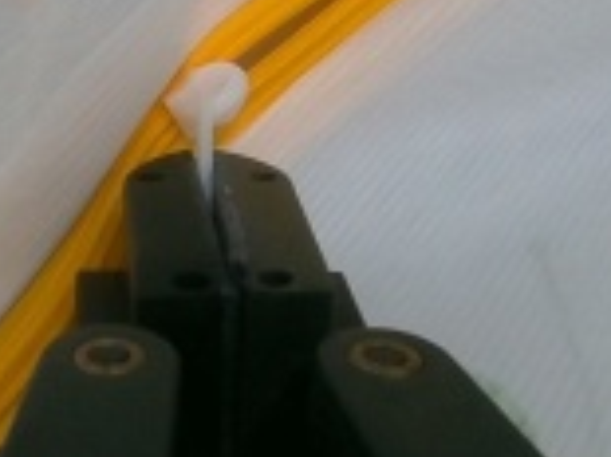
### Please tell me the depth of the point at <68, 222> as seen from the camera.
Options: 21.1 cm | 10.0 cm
10.0 cm

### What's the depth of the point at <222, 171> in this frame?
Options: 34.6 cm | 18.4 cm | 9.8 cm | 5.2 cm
9.8 cm

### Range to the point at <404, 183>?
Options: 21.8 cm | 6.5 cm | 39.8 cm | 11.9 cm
11.9 cm

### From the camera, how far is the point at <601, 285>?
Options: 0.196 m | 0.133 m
0.133 m

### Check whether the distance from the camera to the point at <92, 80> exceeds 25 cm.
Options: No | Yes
No

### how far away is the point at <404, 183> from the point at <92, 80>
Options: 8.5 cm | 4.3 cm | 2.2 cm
4.3 cm

